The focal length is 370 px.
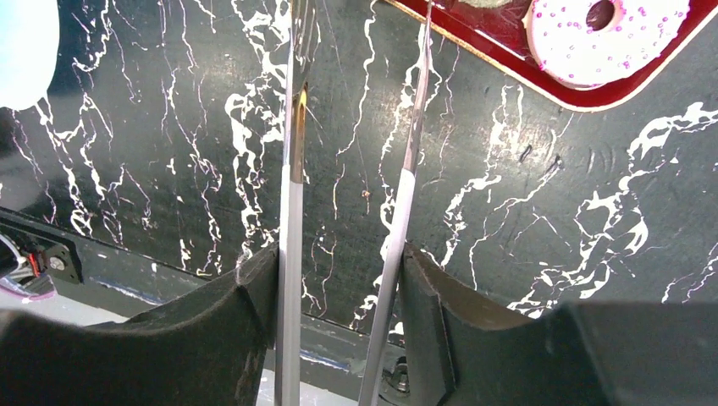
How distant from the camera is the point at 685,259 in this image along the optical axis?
259 mm

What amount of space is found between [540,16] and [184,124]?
27.4 centimetres

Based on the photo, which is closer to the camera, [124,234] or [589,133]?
[589,133]

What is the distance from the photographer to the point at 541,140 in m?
0.24

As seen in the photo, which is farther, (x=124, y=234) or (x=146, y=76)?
(x=124, y=234)

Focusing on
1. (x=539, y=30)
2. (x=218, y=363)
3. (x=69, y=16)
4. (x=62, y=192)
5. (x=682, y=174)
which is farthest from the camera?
(x=62, y=192)

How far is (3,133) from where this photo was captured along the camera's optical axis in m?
0.37

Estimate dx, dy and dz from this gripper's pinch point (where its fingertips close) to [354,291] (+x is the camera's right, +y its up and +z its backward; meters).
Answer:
(0.003, -0.065, -0.209)

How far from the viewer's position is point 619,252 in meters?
0.27

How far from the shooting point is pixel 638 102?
219mm

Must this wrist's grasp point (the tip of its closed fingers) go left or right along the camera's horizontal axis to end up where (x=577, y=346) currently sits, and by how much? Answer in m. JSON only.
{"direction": "right", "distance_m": 0.027}

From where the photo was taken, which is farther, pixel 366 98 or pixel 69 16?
pixel 69 16

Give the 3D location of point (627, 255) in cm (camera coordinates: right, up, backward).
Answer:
(19.8, -3.6, -26.8)

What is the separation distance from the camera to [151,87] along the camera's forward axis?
0.30 m

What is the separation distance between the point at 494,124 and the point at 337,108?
11.1cm

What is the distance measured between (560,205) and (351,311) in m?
0.22

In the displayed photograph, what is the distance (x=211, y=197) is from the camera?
1.127 ft

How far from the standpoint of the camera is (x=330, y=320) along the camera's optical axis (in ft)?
1.28

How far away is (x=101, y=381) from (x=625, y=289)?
0.34 m

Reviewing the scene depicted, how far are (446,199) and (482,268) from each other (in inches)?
2.81

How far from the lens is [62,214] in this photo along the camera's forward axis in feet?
1.36

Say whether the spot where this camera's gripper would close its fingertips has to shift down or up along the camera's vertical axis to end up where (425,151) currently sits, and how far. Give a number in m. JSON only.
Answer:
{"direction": "up", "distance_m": 0.058}

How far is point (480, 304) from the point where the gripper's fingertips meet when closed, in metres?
0.08

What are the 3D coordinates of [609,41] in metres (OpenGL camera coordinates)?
(0.124, 0.083, -0.181)

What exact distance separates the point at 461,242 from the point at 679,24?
0.18 metres

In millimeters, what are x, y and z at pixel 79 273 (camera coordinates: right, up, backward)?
(-359, -86, -465)

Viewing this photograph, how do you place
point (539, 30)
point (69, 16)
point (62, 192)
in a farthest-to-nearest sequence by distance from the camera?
point (62, 192) > point (69, 16) > point (539, 30)
